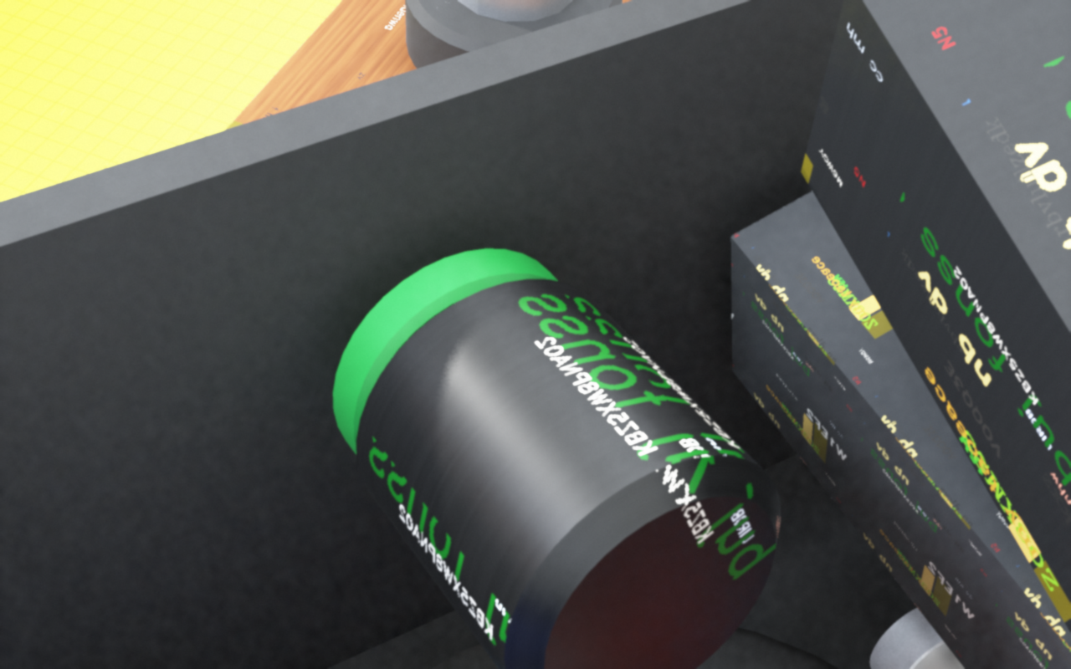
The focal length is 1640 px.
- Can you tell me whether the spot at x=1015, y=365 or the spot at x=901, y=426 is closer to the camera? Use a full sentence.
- Checking the spot at x=1015, y=365 against the spot at x=901, y=426, the one with less depth is the spot at x=1015, y=365.
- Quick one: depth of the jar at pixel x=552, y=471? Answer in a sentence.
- The distance between the camera and the jar at pixel x=552, y=471 comes out to 33.3 centimeters.
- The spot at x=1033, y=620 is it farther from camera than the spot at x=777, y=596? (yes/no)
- no
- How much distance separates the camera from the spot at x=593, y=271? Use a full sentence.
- From the lens, the spot at x=593, y=271 is about 45.3 centimeters away.
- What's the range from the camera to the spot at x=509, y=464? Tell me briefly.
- The spot at x=509, y=464 sits 33.9 centimeters from the camera.
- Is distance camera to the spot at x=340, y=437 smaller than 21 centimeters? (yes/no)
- no
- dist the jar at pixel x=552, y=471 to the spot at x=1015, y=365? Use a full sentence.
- Going straight from the jar at pixel x=552, y=471 to the spot at x=1015, y=365 covers 9.4 centimeters.
